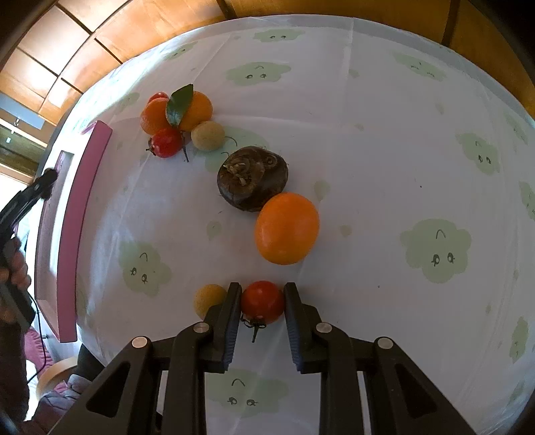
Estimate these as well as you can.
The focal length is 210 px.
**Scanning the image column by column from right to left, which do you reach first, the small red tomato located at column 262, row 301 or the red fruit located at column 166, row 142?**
the small red tomato

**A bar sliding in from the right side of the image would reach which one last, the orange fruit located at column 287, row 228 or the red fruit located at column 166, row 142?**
the red fruit

